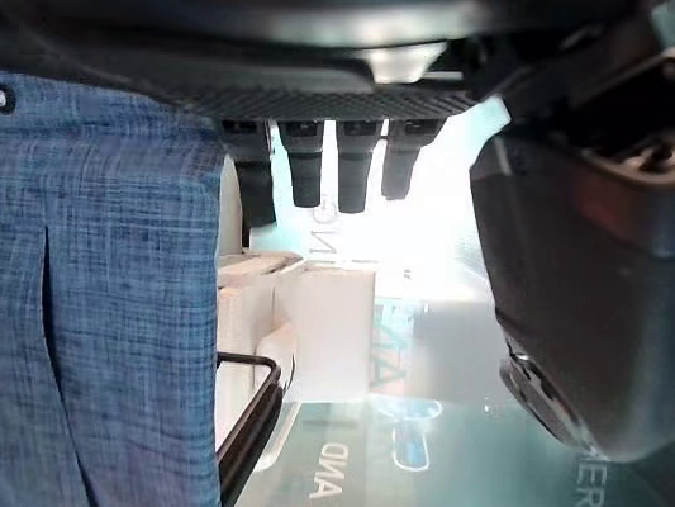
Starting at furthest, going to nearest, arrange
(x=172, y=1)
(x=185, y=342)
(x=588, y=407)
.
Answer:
(x=185, y=342)
(x=588, y=407)
(x=172, y=1)

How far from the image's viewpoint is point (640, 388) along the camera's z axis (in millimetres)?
59

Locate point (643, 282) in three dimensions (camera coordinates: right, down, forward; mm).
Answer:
(40, 4, 50)

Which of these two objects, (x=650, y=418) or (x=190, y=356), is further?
(x=190, y=356)

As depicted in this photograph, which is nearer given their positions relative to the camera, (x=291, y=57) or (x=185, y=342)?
(x=291, y=57)

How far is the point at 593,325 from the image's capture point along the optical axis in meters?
0.061

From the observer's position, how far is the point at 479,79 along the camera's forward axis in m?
0.063

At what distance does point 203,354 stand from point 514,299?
17.2 centimetres

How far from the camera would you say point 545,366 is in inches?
2.92

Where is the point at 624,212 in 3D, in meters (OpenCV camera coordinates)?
(0.037, -0.005, 0.049)

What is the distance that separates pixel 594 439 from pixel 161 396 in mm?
203

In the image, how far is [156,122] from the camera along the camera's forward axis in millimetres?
204

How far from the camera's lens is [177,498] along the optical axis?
22.1cm

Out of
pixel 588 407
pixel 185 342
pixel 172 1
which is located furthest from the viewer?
pixel 185 342

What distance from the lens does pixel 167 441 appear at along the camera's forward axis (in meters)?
0.214

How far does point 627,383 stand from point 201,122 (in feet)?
0.654

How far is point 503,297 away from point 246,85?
6.2 centimetres

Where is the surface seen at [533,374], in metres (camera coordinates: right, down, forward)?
(0.040, 0.025, 0.078)

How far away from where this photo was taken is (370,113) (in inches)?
3.04

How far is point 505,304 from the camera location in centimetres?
7.9

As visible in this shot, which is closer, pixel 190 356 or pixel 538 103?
pixel 538 103

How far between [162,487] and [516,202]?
0.812 ft

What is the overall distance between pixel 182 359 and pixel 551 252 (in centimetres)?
19.1
